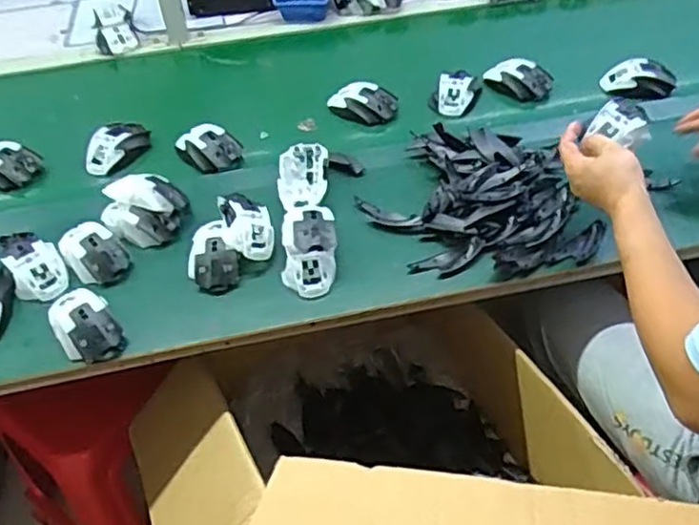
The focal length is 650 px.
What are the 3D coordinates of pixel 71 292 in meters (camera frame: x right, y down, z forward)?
(-0.339, 0.037, 0.798)

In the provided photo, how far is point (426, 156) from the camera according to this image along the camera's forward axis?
98.0cm

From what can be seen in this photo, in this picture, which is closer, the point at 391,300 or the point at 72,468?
the point at 391,300

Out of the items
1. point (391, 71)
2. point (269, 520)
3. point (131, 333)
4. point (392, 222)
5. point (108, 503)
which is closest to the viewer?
point (269, 520)

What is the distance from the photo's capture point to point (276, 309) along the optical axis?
0.813 m

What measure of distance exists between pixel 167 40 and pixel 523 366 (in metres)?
0.899

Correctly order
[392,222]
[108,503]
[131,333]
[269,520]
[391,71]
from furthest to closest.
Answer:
[391,71] → [108,503] → [392,222] → [131,333] → [269,520]

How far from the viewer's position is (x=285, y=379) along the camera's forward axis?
40.75 inches

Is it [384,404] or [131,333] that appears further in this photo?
[384,404]

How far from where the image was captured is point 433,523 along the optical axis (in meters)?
0.528

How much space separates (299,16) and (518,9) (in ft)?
1.536

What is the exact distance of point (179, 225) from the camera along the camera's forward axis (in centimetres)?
88.8

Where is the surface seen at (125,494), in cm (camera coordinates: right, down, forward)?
(-33.7, 35.0, 98.4)

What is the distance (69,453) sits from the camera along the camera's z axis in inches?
39.22

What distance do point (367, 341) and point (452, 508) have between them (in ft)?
1.792

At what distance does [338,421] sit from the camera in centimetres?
104.1

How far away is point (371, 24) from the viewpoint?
1.329m

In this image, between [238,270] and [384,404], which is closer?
[238,270]

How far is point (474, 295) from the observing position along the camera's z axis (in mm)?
850

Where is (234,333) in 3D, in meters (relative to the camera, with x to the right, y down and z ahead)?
(-0.140, 0.086, 0.795)

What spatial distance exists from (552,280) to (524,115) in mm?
362

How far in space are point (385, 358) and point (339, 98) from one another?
43.9 cm

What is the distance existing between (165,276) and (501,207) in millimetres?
451
